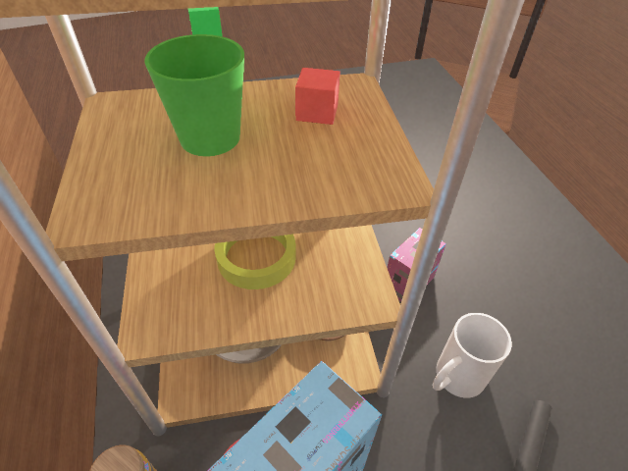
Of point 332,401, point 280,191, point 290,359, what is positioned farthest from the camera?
point 290,359

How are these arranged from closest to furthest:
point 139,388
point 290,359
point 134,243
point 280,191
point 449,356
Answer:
point 134,243 < point 280,191 < point 139,388 < point 449,356 < point 290,359

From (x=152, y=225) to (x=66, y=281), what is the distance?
0.267 feet

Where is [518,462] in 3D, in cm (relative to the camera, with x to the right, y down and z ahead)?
(26.0, 28.8, 57.2)

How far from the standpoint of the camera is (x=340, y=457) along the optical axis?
29.8cm

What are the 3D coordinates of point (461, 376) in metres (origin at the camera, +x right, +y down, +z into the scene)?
(0.199, 0.190, 0.609)

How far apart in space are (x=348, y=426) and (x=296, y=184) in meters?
0.195

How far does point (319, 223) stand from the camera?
1.197ft

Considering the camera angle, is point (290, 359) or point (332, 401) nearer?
point (332, 401)

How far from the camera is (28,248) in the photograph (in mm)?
318

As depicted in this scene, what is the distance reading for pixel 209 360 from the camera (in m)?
0.662

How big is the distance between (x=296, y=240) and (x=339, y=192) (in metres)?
0.211

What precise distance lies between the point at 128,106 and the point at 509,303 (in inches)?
25.43

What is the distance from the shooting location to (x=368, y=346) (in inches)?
26.85

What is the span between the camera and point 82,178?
38.8 centimetres

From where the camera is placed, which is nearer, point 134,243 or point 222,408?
point 134,243

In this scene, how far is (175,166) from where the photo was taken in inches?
15.79

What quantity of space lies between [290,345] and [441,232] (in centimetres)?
36.9

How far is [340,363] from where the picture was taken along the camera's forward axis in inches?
26.10

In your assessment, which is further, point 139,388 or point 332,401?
point 139,388

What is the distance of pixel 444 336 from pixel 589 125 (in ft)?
7.196

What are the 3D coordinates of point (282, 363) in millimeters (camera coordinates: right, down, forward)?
(-47, 188, 661)

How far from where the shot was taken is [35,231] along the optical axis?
31.3 cm
